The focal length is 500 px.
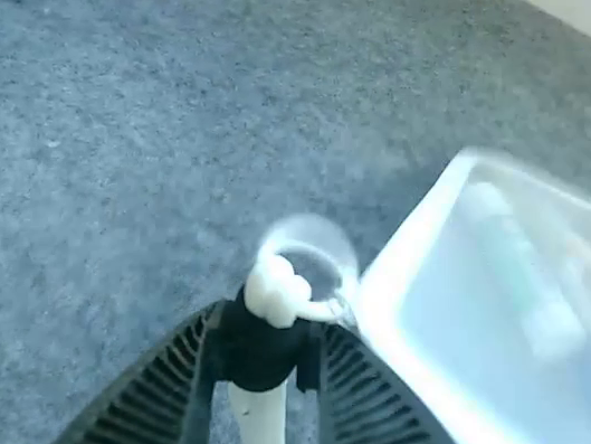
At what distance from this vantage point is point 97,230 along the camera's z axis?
0.244 metres

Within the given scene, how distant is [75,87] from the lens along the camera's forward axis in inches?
11.81

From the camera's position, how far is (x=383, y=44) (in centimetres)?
36.8

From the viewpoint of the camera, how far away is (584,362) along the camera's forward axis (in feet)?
0.776

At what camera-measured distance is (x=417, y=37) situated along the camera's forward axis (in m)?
0.379

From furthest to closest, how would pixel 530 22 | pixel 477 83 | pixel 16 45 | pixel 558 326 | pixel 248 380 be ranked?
pixel 530 22, pixel 477 83, pixel 16 45, pixel 558 326, pixel 248 380

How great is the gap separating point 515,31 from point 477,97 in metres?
0.101

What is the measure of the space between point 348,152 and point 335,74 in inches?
2.85

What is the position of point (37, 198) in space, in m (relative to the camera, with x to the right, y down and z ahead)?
(-0.128, -0.012, 0.250)

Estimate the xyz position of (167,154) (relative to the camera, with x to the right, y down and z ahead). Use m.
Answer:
(-0.071, -0.037, 0.278)

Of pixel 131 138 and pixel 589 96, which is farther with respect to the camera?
pixel 589 96

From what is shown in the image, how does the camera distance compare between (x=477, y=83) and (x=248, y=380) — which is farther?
(x=477, y=83)

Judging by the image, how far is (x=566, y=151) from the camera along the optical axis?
325 millimetres

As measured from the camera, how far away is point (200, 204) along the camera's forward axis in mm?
261

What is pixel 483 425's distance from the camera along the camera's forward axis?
0.205 metres

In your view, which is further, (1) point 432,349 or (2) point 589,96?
(2) point 589,96

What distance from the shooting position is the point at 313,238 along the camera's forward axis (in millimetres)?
258

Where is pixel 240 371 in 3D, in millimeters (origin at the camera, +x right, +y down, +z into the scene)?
(-12, 33, 112)

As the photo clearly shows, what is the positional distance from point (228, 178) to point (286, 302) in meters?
0.183

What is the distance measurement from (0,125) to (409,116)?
239 mm

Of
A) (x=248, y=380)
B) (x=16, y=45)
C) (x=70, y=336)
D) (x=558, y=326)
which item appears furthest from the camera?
(x=16, y=45)

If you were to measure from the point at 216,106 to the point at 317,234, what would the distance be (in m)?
0.108
